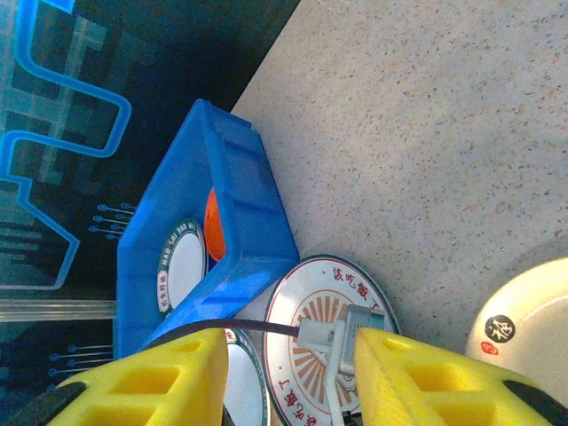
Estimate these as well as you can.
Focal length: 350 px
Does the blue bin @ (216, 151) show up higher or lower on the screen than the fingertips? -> higher
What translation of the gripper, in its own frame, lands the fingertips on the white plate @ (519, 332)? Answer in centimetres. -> 14.3cm to the right, 8.6cm down and 9.1cm forward
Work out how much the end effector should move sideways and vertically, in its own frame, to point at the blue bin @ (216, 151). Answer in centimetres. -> 7.9cm to the left and 3.2cm down
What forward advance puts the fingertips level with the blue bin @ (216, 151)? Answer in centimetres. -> about 30.5cm
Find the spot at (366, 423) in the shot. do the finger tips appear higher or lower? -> higher
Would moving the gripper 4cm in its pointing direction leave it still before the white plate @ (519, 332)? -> yes
